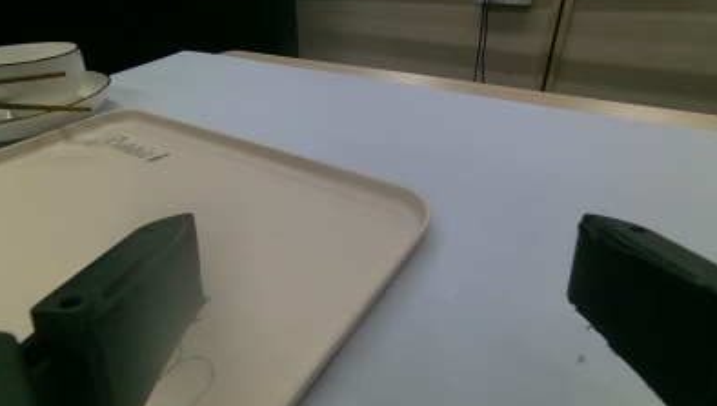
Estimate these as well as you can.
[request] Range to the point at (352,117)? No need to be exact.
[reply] 40 cm.
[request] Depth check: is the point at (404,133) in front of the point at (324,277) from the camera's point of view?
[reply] No.
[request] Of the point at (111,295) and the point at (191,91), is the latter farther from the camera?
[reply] Yes.
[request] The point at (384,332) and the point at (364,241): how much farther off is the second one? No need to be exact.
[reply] 5 cm.
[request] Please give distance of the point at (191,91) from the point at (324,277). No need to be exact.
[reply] 37 cm.
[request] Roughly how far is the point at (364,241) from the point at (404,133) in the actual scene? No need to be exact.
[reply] 16 cm.
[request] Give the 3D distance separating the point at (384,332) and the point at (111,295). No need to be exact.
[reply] 15 cm.
